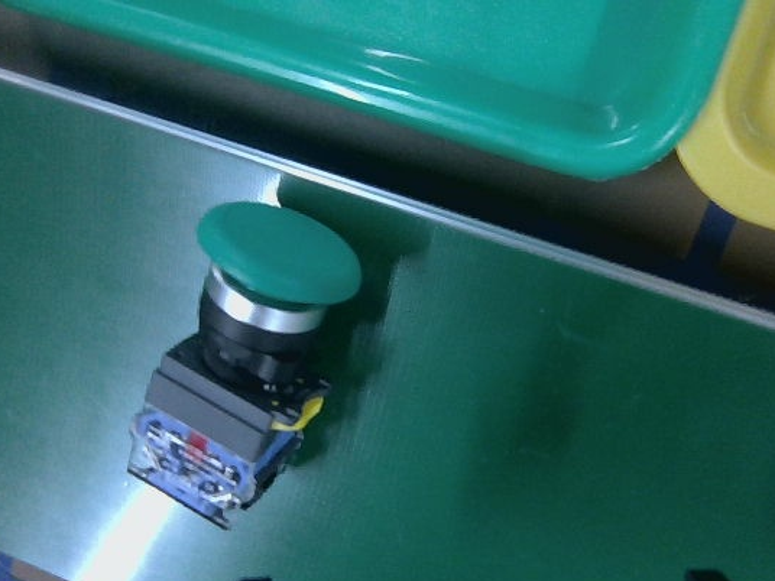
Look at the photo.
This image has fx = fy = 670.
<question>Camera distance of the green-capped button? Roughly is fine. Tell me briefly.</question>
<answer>The depth is 6 inches.</answer>
